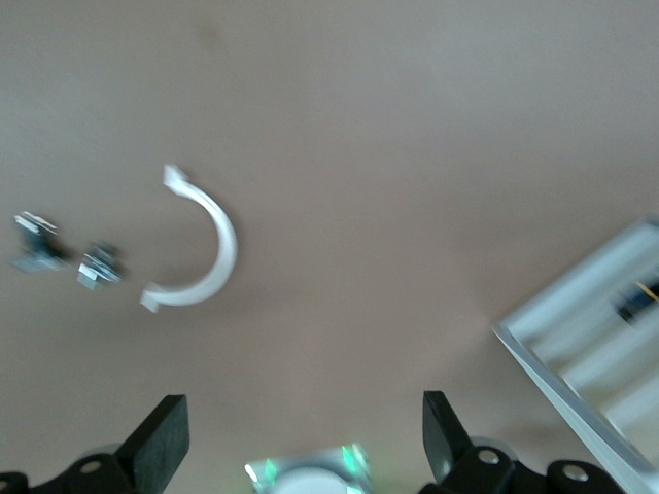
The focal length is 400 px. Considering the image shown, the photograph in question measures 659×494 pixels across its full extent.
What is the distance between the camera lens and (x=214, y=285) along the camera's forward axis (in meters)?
0.546

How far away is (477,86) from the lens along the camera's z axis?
50.4cm

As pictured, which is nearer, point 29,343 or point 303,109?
point 303,109

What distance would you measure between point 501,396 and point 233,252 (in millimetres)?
492

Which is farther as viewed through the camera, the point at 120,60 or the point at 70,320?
the point at 70,320

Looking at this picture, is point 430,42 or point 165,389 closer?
point 430,42

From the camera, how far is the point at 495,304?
1.971 ft

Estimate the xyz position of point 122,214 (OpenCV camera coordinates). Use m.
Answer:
(-0.278, -0.049, 0.523)

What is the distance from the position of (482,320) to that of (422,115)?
1.040 feet

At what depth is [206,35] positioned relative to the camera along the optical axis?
466mm

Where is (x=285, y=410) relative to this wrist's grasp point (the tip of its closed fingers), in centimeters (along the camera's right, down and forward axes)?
(-6.5, 19.1, 47.1)

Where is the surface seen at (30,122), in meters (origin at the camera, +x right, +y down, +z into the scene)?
(-0.369, -0.157, 0.483)

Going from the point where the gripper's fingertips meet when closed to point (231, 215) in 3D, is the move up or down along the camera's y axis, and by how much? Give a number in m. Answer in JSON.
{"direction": "up", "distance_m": 0.110}

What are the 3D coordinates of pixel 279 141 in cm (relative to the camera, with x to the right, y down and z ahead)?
(-6.8, -14.0, 50.8)

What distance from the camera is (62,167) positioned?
500mm

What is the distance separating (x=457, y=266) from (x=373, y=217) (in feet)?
0.478

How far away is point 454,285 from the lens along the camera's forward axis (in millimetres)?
587

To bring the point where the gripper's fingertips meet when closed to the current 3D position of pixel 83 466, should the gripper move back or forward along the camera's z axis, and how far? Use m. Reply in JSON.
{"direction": "back", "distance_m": 0.061}

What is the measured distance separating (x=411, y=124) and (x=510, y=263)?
0.251 metres

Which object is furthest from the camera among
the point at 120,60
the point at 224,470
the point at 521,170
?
the point at 224,470

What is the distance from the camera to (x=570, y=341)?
517 millimetres

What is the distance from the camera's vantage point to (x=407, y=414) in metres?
0.653

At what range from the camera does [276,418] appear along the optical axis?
638 millimetres

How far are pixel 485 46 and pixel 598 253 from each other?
1.110ft

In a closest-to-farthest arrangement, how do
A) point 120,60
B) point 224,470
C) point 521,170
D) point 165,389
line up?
point 120,60
point 521,170
point 165,389
point 224,470

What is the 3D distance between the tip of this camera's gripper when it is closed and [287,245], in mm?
397
